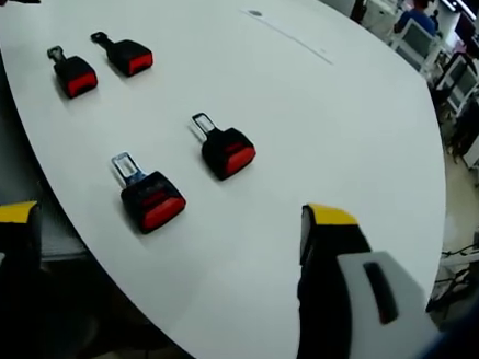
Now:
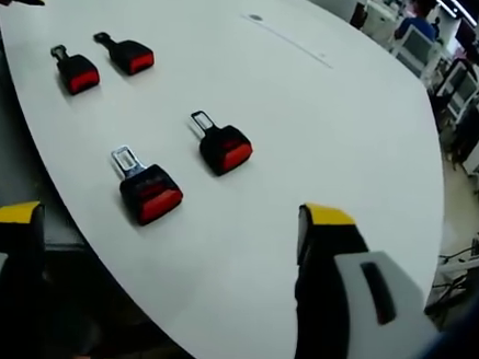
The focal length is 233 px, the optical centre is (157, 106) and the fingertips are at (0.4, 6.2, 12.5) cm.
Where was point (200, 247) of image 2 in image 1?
[202, 253]
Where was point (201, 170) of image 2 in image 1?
[203, 174]
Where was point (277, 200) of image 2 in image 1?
[281, 204]
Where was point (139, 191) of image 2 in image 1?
[141, 199]
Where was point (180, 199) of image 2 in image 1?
[183, 206]
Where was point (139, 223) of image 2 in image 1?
[142, 232]
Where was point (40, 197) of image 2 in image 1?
[38, 201]
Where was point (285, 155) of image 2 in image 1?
[288, 156]
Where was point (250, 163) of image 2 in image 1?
[253, 166]
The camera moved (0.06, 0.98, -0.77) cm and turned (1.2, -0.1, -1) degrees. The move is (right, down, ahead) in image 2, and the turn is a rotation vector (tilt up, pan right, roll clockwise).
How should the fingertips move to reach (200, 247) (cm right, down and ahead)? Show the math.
Match in image 1: (202, 253)
Lens distortion: too large to triangulate
Depth: about 19.3 cm
Right of the camera: about 4.1 cm
Down from the camera: about 13.8 cm
From the fingertips = (right, down, depth) - fingertips = (4.1, 13.8, 19.3) - (0.4, 6.2, 12.5) = (3.7, 7.6, 6.8) cm
Between the fingers? no
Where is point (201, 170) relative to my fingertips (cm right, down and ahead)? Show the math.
Match in image 1: (203, 174)
Lens distortion: too large to triangulate
Depth: about 25.4 cm
Right of the camera: about 4.9 cm
Down from the camera: about 7.3 cm
From the fingertips = (right, down, depth) - fingertips = (4.9, 7.3, 25.4) - (0.4, 6.2, 12.5) = (4.5, 1.1, 12.9) cm
Between the fingers? no
